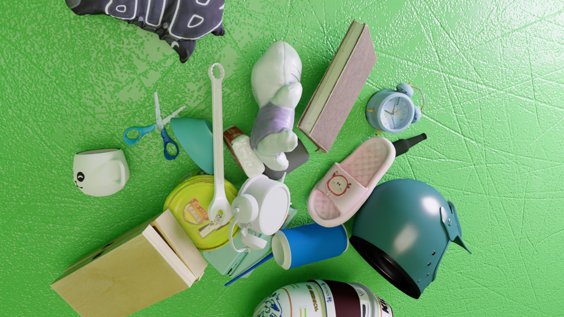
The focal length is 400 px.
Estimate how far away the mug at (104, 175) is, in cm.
69.0
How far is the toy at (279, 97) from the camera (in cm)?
68.4
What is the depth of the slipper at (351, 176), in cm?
81.2
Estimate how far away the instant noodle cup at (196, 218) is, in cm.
75.9
